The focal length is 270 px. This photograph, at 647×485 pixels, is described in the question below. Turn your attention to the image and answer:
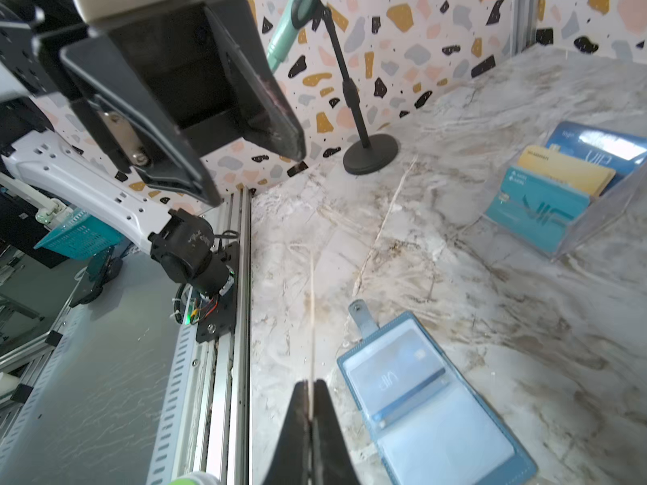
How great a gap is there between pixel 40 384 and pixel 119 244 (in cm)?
35.7

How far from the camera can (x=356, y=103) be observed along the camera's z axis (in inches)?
19.71

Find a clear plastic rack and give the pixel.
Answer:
[583, 197]

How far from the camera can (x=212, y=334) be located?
421 mm

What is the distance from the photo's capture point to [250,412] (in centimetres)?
33.2

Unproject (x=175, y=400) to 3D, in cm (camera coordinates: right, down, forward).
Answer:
(-21.1, 21.1, 37.9)

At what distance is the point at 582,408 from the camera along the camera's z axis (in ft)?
0.76

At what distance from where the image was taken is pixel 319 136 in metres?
0.69

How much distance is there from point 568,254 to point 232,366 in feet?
1.43

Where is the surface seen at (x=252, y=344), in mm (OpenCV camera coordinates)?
(-104, 139, 392)

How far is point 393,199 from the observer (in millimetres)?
468

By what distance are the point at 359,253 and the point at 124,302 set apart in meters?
0.55

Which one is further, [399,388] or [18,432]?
[18,432]

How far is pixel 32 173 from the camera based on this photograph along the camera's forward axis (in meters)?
0.32

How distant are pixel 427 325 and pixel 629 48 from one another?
1.864ft

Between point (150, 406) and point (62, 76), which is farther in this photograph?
point (150, 406)

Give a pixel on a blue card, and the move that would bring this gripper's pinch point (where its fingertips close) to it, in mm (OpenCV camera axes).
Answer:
[394, 378], offset (78, 82, 192)

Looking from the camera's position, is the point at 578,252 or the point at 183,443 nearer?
the point at 578,252

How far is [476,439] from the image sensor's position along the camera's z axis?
0.24 metres
